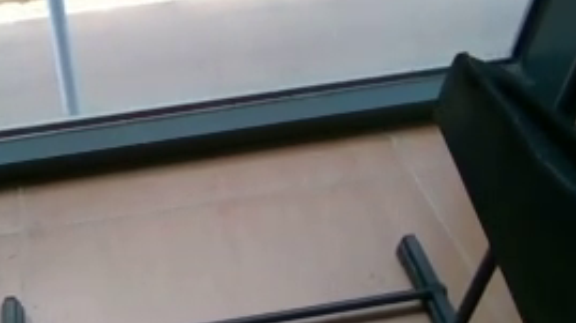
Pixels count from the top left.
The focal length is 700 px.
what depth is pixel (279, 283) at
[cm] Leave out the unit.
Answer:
109.3
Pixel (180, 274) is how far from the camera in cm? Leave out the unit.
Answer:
107.4
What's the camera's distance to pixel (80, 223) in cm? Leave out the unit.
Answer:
110.3
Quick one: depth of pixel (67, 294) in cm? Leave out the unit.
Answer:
101.6
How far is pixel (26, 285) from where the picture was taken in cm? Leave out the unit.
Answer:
101.1
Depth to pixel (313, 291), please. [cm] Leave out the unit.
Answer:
109.5
